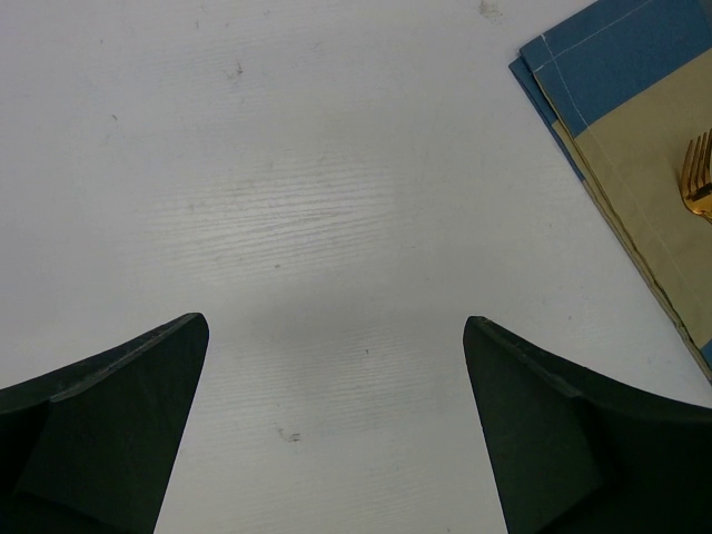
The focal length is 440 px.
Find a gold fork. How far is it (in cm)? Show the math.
Position in the image: (691, 194)
Edges: (695, 142), (695, 214)
Span in pixels = 214 − 142 = 72 px
Actual span ≈ 5.5 cm
Depth = focal length × actual span ÷ span in pixels = 440 × 5.5 ÷ 72 = 33.6 cm
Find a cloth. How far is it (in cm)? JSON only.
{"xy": [616, 80], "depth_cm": 33.1}
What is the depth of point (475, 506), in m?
0.337
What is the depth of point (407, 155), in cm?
32.3
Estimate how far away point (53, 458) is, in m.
0.074
